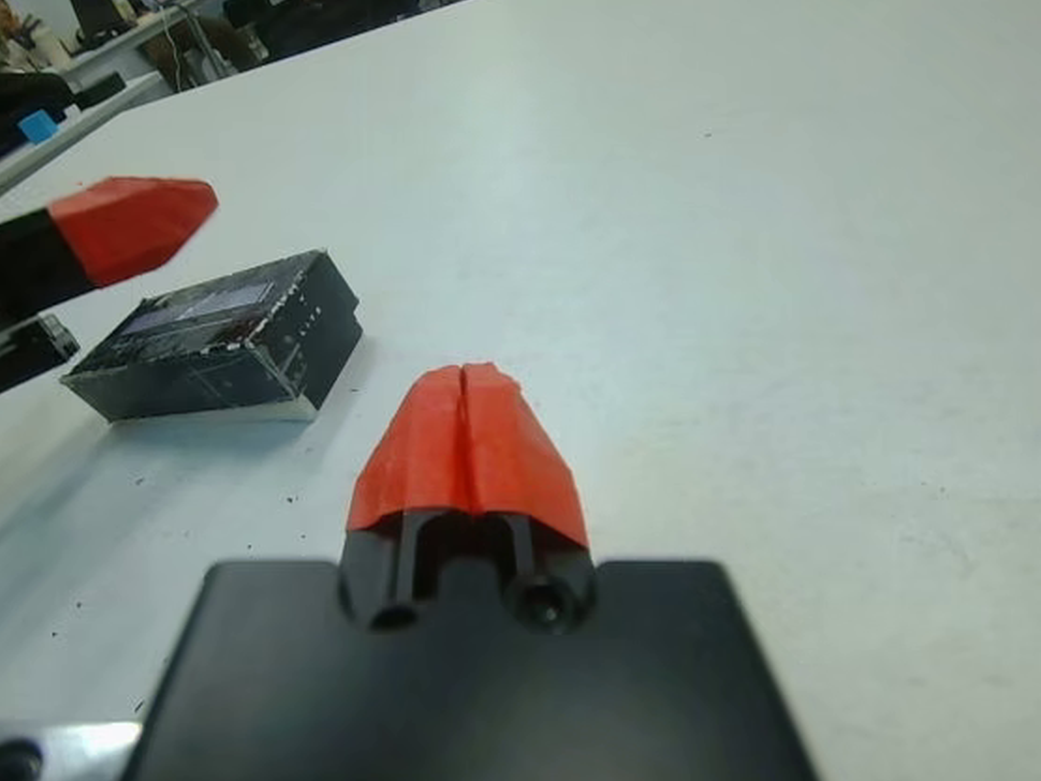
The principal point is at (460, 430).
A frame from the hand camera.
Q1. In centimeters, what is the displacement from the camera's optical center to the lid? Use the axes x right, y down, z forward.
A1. (-7.8, -3.1, 18.6)

